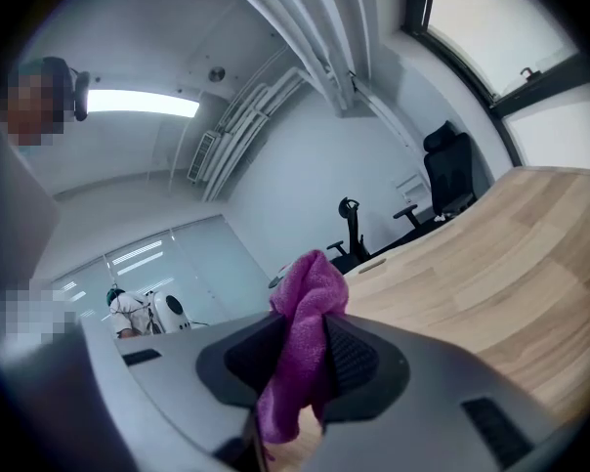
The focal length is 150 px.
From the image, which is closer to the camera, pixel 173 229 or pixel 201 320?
pixel 201 320

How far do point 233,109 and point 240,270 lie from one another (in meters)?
2.590

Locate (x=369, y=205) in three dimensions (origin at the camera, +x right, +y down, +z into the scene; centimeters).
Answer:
(99.4, -41.1, 181.4)

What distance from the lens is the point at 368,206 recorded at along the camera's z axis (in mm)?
1825

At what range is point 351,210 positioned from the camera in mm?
1263

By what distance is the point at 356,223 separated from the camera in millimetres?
1340

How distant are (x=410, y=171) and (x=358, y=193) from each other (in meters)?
0.745

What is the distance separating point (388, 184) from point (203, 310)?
117.99 inches

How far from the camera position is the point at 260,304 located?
7.803ft

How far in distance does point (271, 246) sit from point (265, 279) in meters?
0.650

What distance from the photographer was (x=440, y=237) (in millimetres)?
311

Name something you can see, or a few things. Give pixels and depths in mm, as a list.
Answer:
- cloth [304, 352]: 83 mm

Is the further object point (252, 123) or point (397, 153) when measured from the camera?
point (252, 123)

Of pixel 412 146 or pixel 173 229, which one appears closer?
pixel 412 146

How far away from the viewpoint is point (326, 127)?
174.9 cm

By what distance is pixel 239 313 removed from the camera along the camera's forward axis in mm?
2068

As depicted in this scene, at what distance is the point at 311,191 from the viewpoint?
83.20 inches

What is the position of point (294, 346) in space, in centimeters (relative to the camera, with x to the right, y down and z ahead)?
(-0.1, 7.4, 8.6)
